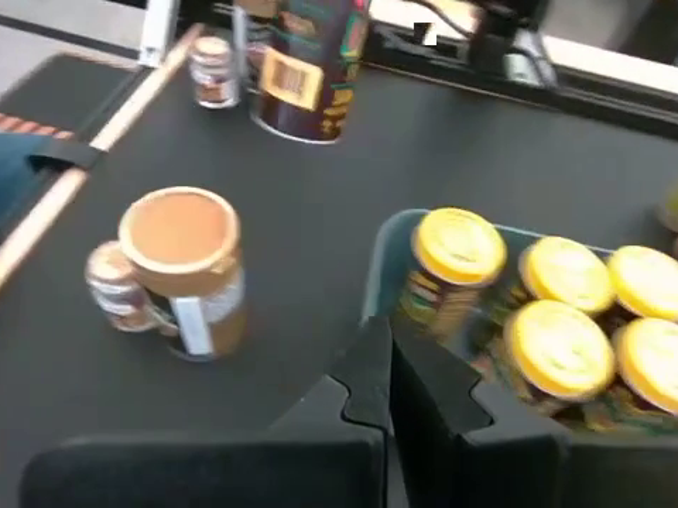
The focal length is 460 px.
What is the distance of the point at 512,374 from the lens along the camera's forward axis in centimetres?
24.4

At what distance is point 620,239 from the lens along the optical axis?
43.1 cm

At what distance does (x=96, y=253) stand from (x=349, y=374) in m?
0.260

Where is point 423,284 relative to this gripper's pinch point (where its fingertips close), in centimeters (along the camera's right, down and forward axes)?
(3.7, -0.1, 16.2)

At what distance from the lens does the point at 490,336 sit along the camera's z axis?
312 mm

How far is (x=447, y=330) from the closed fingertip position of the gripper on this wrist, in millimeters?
207

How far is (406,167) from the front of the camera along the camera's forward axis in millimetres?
455

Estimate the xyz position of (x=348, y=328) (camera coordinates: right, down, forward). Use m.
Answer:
(0.007, 0.055, 0.343)

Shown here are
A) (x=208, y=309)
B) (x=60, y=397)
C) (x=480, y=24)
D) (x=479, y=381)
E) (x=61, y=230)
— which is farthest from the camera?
(x=480, y=24)

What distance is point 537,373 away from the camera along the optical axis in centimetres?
22.5

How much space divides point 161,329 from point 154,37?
367 millimetres

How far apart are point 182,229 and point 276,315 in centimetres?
12.0

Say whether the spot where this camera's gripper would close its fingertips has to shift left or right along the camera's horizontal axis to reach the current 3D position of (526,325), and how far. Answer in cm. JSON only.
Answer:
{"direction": "right", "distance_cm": 8.3}

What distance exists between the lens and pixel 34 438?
275mm

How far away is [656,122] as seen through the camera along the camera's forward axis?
21.09 inches

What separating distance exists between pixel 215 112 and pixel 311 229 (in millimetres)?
176

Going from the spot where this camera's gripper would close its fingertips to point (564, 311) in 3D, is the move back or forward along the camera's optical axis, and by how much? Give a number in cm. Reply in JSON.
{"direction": "forward", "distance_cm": 13.1}

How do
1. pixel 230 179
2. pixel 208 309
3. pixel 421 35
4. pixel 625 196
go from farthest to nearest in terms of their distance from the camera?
1. pixel 421 35
2. pixel 625 196
3. pixel 230 179
4. pixel 208 309

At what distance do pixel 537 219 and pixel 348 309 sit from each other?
21.4 centimetres

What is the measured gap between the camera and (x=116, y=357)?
0.310m

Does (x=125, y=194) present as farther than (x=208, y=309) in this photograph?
Yes

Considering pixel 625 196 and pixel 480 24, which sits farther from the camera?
pixel 480 24

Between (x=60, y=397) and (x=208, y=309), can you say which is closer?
(x=208, y=309)

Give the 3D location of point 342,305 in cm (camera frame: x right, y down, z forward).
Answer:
(0.3, 4.0, 35.4)

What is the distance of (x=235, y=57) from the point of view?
45.6 centimetres

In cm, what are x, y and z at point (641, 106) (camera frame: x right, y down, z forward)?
(37.0, -18.0, 55.0)

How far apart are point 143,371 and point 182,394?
0.032 m
